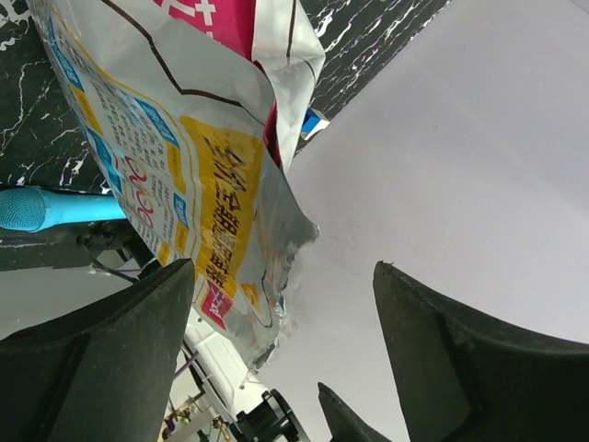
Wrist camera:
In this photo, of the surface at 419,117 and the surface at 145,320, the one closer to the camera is the surface at 145,320.
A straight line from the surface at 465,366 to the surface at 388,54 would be 28 in long.
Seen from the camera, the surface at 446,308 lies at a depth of 4 in.
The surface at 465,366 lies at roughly 3 in from the camera.
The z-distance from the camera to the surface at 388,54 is 27 in.
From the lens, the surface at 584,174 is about 24 in away.
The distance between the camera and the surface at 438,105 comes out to 27 in.
